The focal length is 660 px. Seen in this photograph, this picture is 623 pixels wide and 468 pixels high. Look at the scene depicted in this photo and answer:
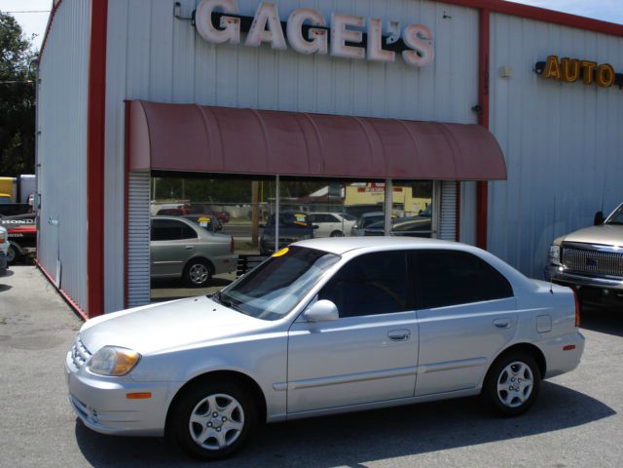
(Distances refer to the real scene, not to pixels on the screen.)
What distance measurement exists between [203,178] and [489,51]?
6119mm

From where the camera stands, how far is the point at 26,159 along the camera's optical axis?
136 ft

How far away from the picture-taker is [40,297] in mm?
12352

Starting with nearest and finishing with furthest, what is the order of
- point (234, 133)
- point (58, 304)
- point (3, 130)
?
1. point (234, 133)
2. point (58, 304)
3. point (3, 130)

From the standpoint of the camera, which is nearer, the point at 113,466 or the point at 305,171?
the point at 113,466

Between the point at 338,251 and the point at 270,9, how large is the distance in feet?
20.2

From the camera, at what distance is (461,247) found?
5797 millimetres

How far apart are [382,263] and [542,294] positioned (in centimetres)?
158

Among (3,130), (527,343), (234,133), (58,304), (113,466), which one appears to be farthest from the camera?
(3,130)

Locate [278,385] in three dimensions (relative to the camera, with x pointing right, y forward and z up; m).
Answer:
(-0.23, 4.72, -1.09)

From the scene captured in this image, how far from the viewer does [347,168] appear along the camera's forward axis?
1016cm

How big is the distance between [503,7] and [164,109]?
7005 millimetres

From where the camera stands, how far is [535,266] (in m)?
13.1

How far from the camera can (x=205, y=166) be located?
30.0 ft

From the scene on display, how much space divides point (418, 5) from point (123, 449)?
9574mm

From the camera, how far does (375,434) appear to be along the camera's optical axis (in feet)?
17.3

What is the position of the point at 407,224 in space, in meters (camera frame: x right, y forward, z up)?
(1.75, 12.00, 0.17)

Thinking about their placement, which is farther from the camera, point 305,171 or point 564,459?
point 305,171

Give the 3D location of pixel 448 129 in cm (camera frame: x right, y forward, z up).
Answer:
(238, 1144, 182)

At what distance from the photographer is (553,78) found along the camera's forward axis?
1305 cm

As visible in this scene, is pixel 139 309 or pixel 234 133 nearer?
pixel 139 309

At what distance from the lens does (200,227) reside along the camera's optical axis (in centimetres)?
1021

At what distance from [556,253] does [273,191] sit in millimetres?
4570
